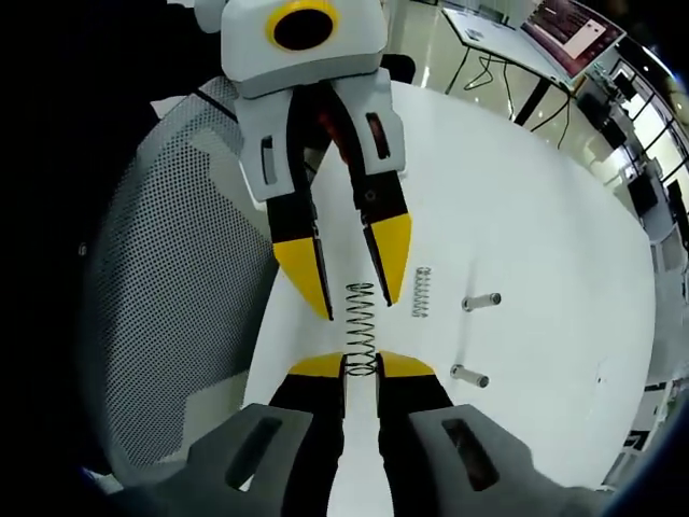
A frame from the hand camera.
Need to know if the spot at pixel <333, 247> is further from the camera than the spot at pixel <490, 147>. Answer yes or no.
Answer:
No
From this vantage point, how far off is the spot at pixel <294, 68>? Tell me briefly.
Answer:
72 millimetres.
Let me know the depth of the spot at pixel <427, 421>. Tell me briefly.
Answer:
About 50 millimetres from the camera.
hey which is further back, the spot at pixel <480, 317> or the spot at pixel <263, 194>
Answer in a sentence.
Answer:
The more distant is the spot at pixel <480, 317>.
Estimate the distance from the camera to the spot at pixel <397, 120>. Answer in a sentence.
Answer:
It's about 97 millimetres away.
